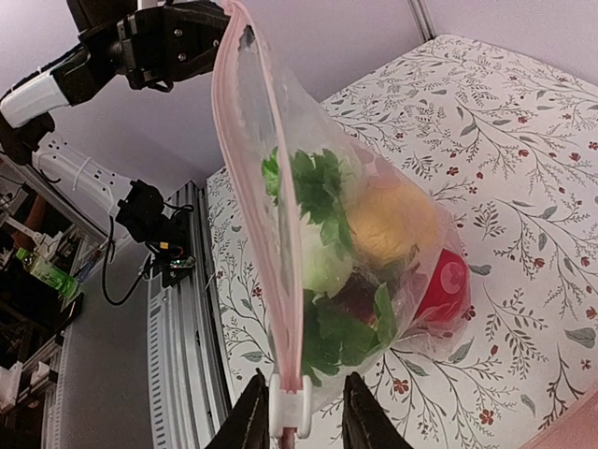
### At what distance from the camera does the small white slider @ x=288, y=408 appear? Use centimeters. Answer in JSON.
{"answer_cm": 7.4}

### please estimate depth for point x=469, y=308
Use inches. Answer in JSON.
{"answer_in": 10.8}

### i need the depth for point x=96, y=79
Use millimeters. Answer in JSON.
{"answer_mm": 282}

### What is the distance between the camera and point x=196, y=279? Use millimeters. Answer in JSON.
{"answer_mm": 515}

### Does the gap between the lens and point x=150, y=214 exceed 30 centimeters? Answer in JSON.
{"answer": true}

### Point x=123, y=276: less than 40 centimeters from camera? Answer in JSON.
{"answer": false}

